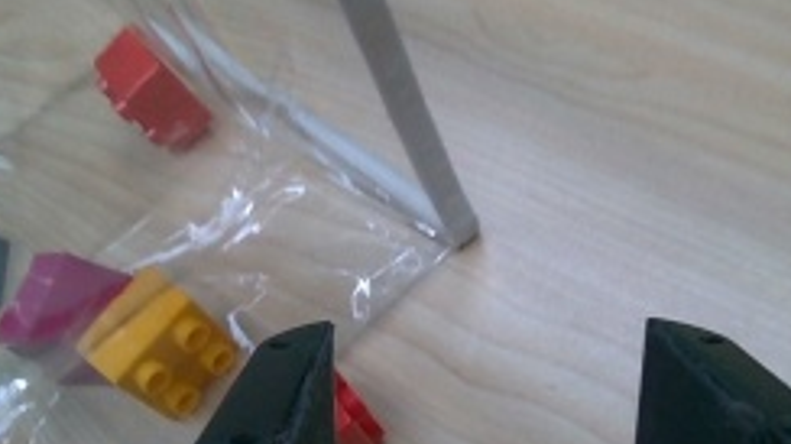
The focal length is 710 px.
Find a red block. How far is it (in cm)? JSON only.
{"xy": [150, 98], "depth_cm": 24.7}
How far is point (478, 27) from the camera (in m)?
0.27
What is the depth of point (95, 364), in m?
0.19
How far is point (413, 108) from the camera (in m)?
0.18
